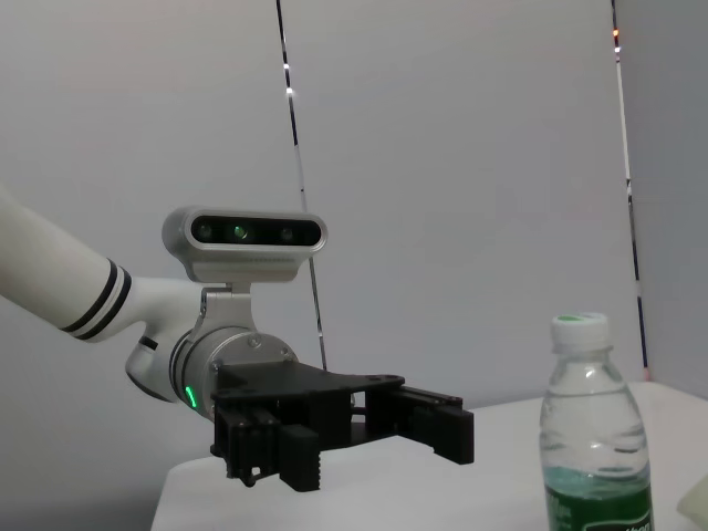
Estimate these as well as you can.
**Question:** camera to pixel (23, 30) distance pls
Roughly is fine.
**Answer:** The estimated depth of pixel (23, 30) from the camera is 744 mm.

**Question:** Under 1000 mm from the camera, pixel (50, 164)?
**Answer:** yep

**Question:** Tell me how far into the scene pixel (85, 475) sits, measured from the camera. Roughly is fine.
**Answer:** Relative to the camera, pixel (85, 475) sits at a depth of 793 mm.

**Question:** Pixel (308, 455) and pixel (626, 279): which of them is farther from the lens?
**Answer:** Ranking pixel (308, 455) and pixel (626, 279) by depth, the farther comes out as pixel (626, 279).

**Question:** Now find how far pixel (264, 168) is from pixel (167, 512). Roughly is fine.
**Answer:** The 3D distance between pixel (167, 512) and pixel (264, 168) comes to 388 mm.

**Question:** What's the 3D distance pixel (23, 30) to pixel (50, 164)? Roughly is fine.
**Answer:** The real-world distance between pixel (23, 30) and pixel (50, 164) is approximately 148 mm.

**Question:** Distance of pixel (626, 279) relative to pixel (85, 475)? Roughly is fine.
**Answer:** The Euclidean distance from pixel (85, 475) to pixel (626, 279) measures 705 mm.

